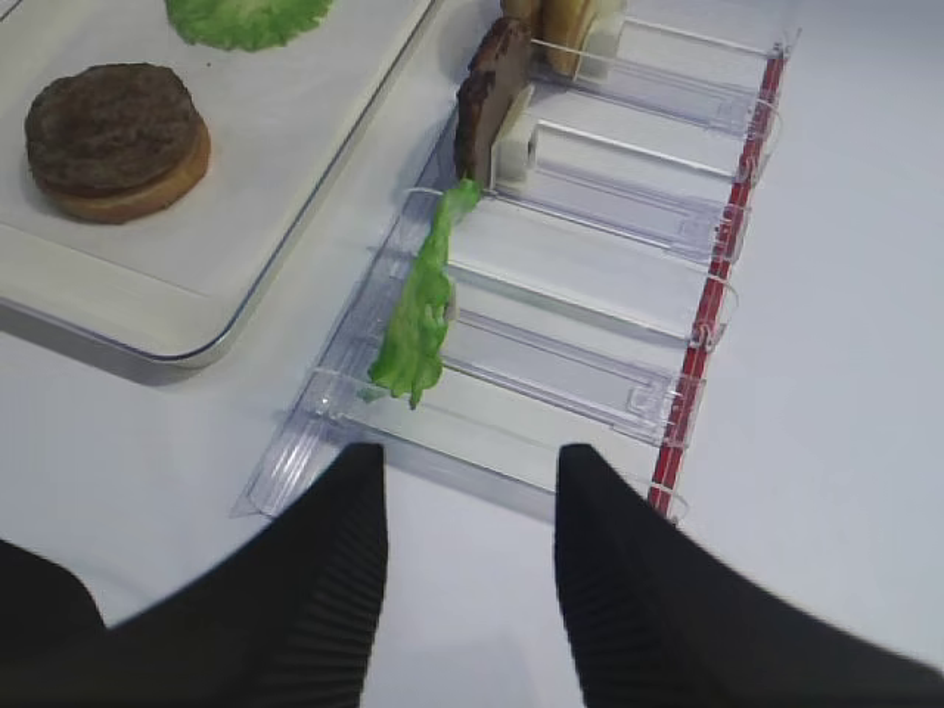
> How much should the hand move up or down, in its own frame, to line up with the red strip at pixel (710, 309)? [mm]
It's 65 mm down.
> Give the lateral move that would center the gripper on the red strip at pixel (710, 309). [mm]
Looks like 129 mm right.
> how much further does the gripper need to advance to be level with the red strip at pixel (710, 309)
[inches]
About 10.4 in along the axis.
